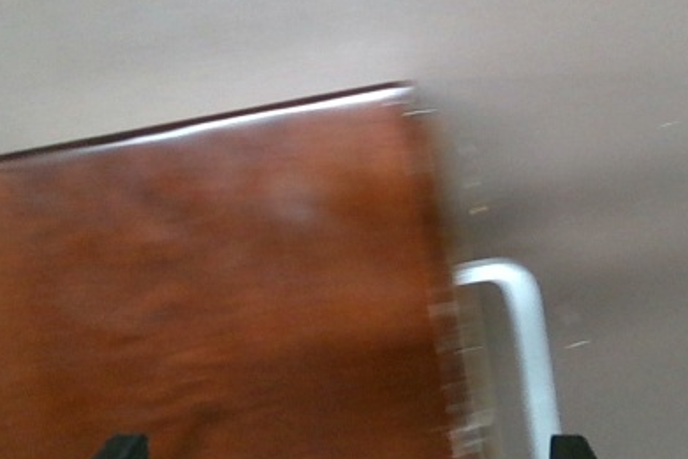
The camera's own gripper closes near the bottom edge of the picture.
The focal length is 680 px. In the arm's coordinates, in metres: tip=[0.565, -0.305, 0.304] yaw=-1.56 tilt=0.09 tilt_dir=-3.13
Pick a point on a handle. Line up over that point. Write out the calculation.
Handle: pixel (518, 287)
Going straight down, the gripper lands at: (366, 305)
Error right in the picture ≈ 0.071 m
Error up in the picture ≈ -0.015 m (measured parallel to the ground, though from here the point appears above the landing spot)
Picture right, in the arm's axes = (cos(yaw), sin(yaw)) = (cos(-1.56), sin(-1.56)) = (0.011, -1.000)
Picture up, in the arm's axes = (-sin(yaw), cos(yaw)) = (1.000, 0.011)
Move = error right * picture right + error up * picture up = 0.071 * (0.011, -1.000) + (-0.015) * (1.000, 0.011) = (-0.014, -0.071) m
Target = tip + move = (0.565, -0.305) + (-0.014, -0.071) = (0.551, -0.376) m
Length of the move = sqrt((-0.014)^2 + (-0.071)^2) = 0.072 m
Lined up already (within 0.02 m)? 0.072 >= 0.02, so no
